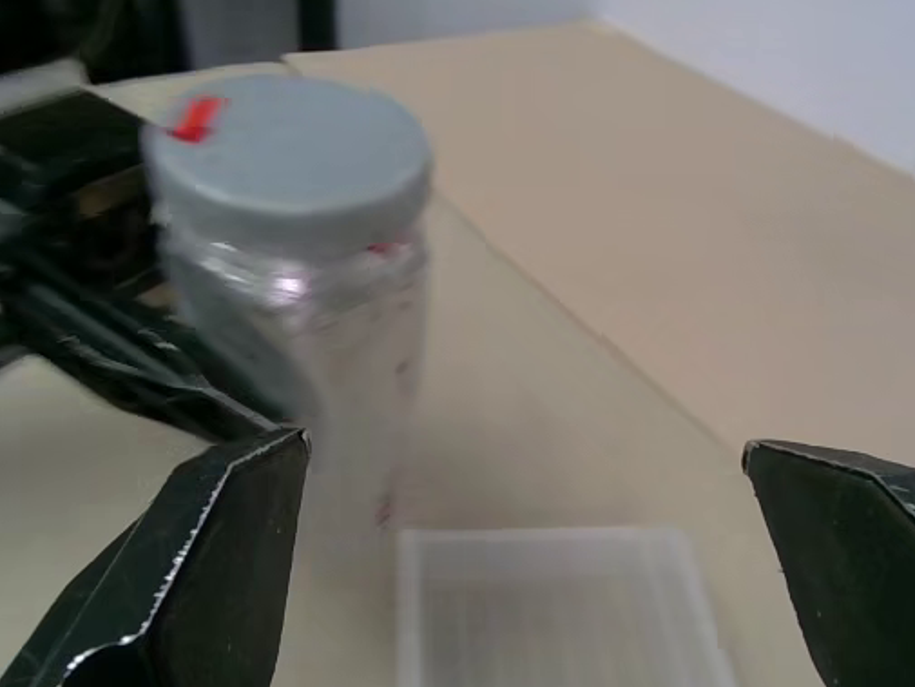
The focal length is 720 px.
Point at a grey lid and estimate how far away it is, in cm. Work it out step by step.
Pixel: (310, 169)
Edge pixels: (144, 150), (428, 180)
Apparent size = sqrt((428 - 144)^2 + (180 - 150)^2) = 286 px
Actual size: about 5.4 cm
Distance from the camera = focal length * actual size / apparent size = 720 * 5.4 / 286 = 13.6 cm
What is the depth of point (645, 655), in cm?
25.2
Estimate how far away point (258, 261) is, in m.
0.134
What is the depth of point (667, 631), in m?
0.258
